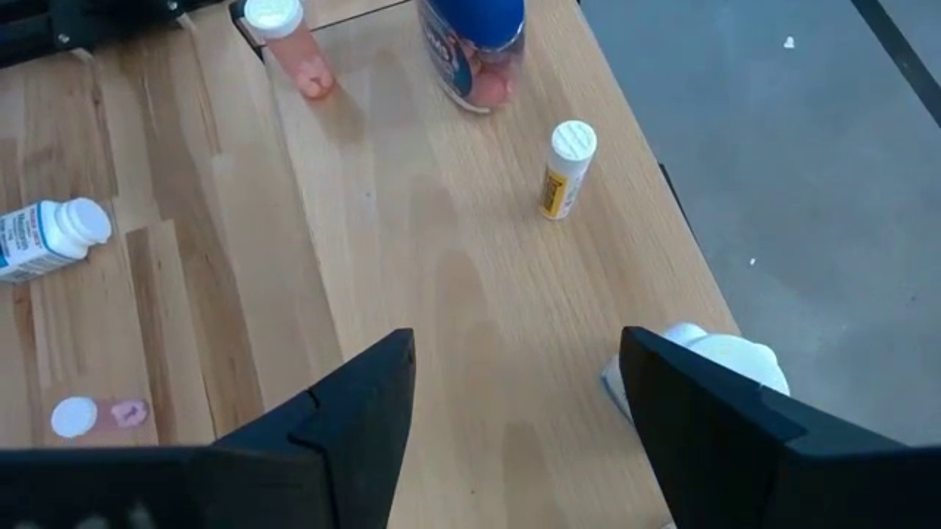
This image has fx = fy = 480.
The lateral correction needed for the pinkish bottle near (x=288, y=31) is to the left.
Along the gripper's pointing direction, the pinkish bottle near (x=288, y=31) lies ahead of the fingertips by 161 mm.
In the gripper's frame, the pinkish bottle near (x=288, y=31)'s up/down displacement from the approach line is 81 mm up.
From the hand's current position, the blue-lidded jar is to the left.
